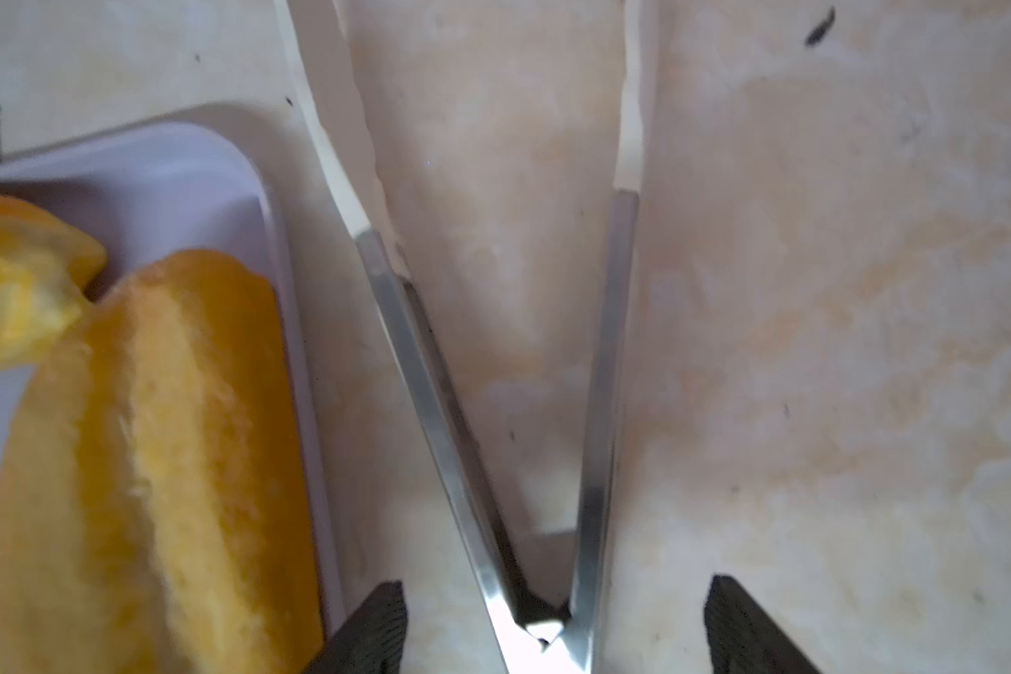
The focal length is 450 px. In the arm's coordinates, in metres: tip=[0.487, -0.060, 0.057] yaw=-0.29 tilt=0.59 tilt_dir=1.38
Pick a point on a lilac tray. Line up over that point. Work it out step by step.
Lilac tray: pixel (179, 173)
Where the gripper would land: (554, 552)
Offset right in the image: about -0.125 m
Offset up in the image: about 0.113 m
Image right, in the arm's axes = (cos(yaw), sin(yaw)) = (cos(-0.29), sin(-0.29)) = (0.958, -0.286)
Image up, in the arm's axes = (-sin(yaw), cos(yaw)) = (0.286, 0.958)
Move = offset right * image right + offset up * image up = -0.125 * (0.958, -0.286) + 0.113 * (0.286, 0.958) = (-0.087, 0.144) m
Goal = tip + move = (0.487, -0.060) + (-0.087, 0.144) = (0.400, 0.084) m
Distance to move = sqrt((-0.087)^2 + 0.144^2) = 0.168 m
Lined up to begin with (within 0.02 m)? 0.168 >= 0.02, so no
